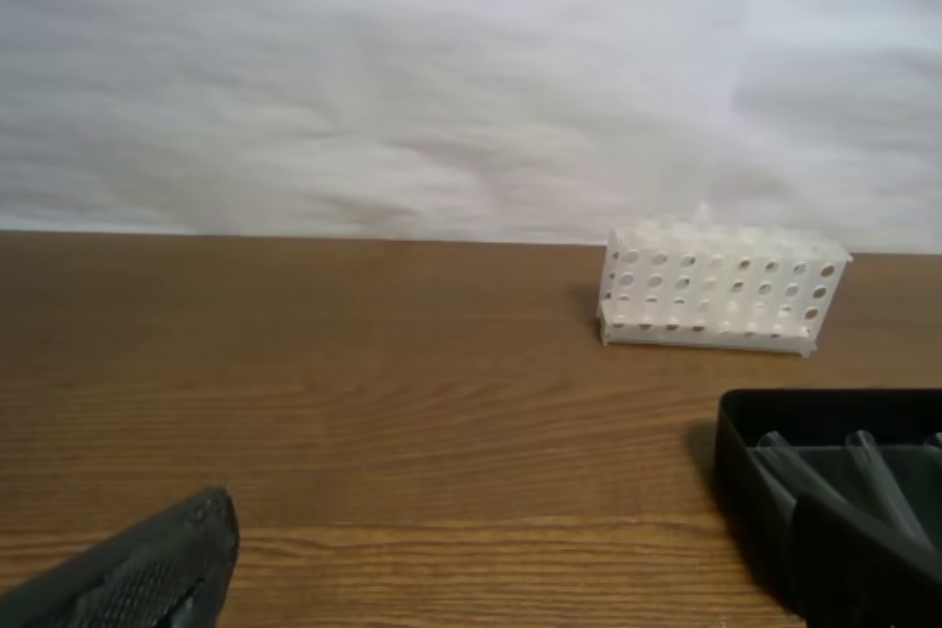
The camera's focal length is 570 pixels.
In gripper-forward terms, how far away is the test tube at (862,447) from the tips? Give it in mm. 234
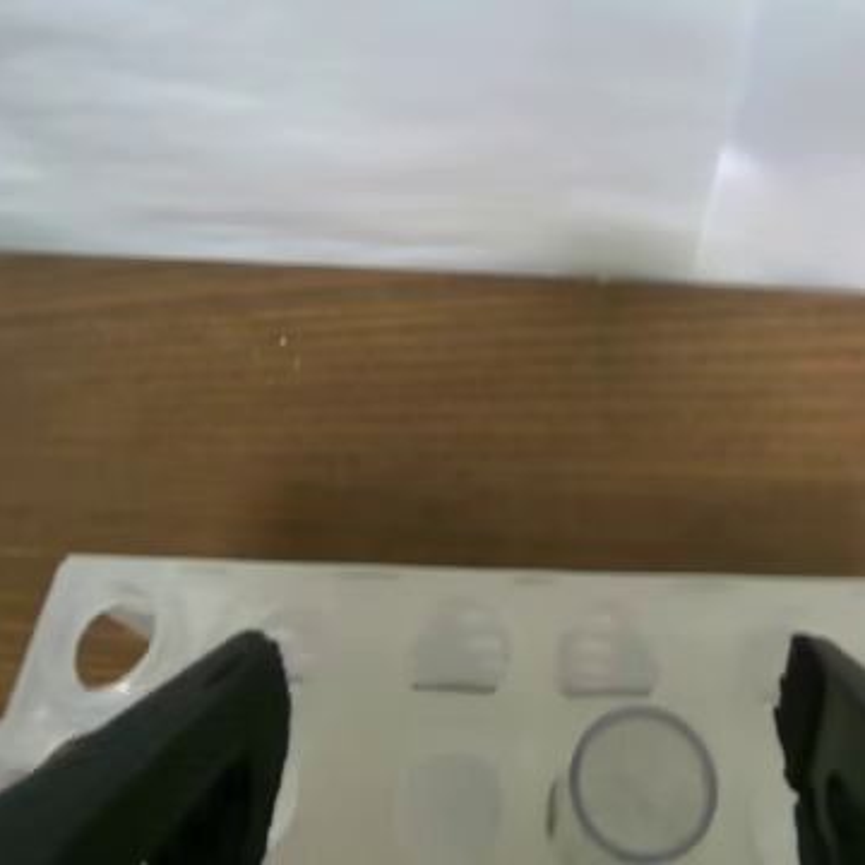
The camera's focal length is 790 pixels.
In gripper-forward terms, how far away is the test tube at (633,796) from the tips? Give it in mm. 12
